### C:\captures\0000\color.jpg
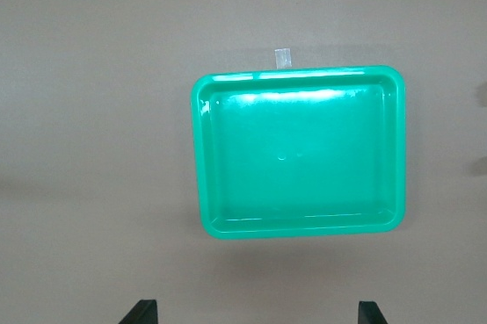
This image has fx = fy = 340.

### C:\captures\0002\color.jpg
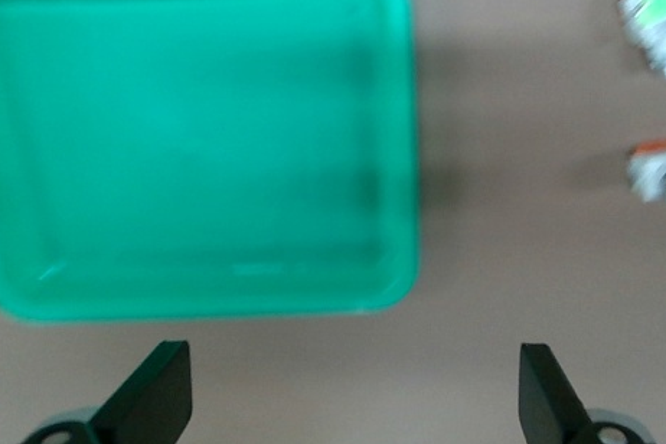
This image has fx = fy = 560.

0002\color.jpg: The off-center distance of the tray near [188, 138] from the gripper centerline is 145 millimeters left.
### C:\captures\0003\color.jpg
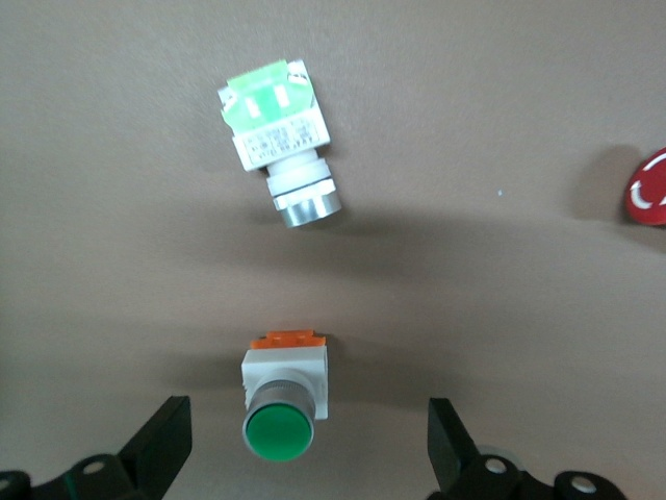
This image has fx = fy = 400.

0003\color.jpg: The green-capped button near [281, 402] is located 15 millimeters from the end effector's fingertips.
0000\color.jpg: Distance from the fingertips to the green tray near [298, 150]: 417 millimeters.
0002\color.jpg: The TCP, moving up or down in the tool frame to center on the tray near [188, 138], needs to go 44 millimeters up.
